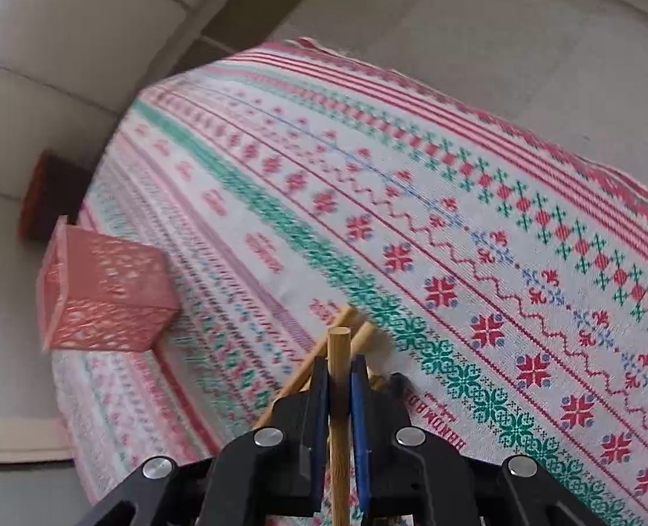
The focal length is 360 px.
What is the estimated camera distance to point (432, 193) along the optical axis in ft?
0.558

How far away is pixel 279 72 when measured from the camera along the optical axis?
256 millimetres

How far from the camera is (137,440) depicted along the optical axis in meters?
0.283

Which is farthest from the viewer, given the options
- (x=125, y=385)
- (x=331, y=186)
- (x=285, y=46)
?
(x=125, y=385)

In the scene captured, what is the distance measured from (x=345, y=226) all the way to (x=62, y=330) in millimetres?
205

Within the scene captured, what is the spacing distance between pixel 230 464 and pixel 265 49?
1.065 feet

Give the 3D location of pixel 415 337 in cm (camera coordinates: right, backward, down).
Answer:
(4.3, -16.2, 3.5)

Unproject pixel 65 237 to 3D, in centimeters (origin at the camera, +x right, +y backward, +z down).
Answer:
(-18.6, -20.9, -2.1)

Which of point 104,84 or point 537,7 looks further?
point 104,84

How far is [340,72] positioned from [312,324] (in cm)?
16.8

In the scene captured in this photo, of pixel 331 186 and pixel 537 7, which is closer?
pixel 331 186

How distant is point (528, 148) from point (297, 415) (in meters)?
0.155

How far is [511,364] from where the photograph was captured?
0.445ft

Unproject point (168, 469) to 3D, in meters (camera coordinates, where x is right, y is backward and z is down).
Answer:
(-0.034, -0.062, 0.043)

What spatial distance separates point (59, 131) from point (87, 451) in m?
0.942

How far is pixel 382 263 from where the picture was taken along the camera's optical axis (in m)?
0.179

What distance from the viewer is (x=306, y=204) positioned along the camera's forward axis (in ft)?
0.698

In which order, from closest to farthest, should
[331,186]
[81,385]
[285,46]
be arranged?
[331,186] < [285,46] < [81,385]

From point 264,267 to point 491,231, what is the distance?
0.135 metres

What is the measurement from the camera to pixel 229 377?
0.224m

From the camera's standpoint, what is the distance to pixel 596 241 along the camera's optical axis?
0.122 meters

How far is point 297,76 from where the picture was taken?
0.798 feet
